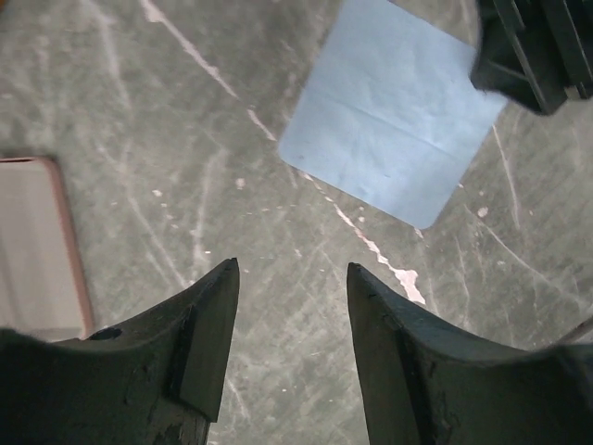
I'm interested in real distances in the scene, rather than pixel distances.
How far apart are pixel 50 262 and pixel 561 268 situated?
0.437 m

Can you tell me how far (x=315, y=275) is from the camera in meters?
0.308

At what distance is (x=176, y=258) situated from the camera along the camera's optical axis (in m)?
0.311

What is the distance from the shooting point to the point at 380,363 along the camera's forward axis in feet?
0.292

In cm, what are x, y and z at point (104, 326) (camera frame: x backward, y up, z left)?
(-33.0, -9.3, 17.5)

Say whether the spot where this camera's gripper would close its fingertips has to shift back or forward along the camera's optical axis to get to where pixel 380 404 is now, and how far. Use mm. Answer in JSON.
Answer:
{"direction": "back", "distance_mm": 60}

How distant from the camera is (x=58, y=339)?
349mm

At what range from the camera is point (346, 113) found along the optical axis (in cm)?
27.6

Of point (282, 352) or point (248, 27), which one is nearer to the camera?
point (248, 27)

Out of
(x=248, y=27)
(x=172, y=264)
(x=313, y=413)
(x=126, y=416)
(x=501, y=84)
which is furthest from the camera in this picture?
(x=313, y=413)

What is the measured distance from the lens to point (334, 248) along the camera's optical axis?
30.2cm

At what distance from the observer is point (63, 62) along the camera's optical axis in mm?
279

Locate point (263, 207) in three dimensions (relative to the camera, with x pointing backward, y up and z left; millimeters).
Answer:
(-297, 14, 26)

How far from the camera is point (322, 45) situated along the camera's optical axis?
0.874ft

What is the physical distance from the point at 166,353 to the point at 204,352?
0.027 m

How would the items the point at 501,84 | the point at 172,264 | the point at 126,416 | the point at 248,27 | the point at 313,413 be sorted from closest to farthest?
the point at 126,416
the point at 501,84
the point at 248,27
the point at 172,264
the point at 313,413

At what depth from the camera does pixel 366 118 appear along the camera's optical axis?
0.276 m

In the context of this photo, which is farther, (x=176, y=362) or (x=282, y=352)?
(x=282, y=352)

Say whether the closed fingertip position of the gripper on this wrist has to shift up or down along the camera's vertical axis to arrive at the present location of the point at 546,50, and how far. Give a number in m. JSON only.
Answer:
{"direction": "up", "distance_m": 0.103}

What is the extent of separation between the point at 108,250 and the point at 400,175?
0.253m

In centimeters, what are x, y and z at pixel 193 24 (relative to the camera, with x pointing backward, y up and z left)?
(-26.8, 14.9, 7.6)

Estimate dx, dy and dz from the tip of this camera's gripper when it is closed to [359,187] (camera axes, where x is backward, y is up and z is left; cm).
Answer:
(-13.9, 4.8, -5.0)

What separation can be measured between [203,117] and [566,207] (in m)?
0.295

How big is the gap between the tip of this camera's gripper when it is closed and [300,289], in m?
0.166

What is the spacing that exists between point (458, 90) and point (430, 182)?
0.070 metres

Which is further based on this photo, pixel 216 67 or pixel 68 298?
pixel 68 298
